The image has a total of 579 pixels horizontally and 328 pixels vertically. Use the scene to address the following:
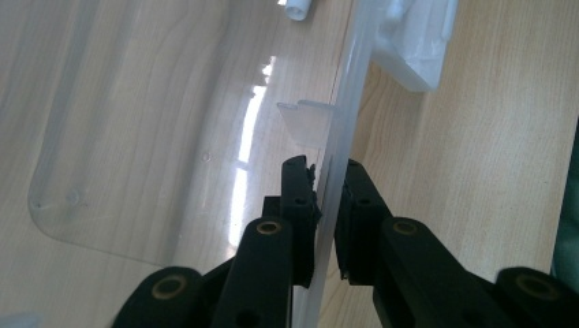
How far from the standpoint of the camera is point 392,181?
181mm

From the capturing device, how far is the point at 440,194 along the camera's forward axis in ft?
0.59

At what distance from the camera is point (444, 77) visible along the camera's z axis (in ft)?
0.60

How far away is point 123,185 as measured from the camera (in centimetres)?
18.7

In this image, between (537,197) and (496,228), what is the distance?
0.03 meters

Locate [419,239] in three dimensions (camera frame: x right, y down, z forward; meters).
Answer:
(0.030, 0.017, 0.068)

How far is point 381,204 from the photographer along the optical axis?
0.08 metres

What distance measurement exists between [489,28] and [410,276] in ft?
0.64

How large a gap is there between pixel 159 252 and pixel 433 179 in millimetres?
175

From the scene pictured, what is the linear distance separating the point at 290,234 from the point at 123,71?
0.585ft

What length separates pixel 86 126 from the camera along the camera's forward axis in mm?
190

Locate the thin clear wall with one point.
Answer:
(344, 103)

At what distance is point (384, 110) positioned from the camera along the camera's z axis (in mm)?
184

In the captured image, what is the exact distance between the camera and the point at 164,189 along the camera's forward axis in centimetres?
18.6

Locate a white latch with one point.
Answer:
[410,47]

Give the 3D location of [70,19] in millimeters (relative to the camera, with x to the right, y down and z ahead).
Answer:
(-145, -95, 194)
